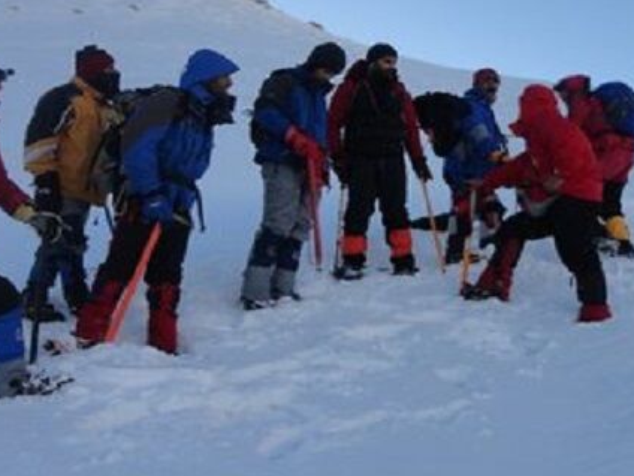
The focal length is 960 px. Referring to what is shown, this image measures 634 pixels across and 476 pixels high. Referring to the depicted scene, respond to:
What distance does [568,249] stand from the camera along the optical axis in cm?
691

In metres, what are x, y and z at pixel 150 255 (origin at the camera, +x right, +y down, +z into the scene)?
(-1.09, 0.11, 6.35)

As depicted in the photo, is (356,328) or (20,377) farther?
(356,328)

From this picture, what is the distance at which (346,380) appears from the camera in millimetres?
5717

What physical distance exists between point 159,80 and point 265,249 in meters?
10.9

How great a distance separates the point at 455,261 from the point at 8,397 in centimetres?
459

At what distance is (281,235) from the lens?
729 cm

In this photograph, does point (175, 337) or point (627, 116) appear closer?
point (175, 337)

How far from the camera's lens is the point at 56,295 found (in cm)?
763

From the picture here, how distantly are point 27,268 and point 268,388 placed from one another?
4.09m

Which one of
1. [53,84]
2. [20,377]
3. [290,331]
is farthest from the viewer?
[53,84]

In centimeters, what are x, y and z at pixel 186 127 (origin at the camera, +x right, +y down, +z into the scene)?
(-87, -73, 641)

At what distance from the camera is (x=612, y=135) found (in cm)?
864

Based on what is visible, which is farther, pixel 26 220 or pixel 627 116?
pixel 627 116

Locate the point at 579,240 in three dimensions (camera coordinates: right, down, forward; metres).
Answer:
(1.90, 0.02, 6.87)

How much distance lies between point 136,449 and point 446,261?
467cm

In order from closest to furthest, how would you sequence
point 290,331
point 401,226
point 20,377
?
1. point 20,377
2. point 290,331
3. point 401,226

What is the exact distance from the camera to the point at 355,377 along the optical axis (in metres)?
5.77

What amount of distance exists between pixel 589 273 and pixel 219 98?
9.53ft

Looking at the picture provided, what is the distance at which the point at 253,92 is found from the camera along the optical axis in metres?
17.8

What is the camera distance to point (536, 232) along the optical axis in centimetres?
732

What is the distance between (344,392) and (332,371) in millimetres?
353

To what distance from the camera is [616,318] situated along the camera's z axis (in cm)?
687
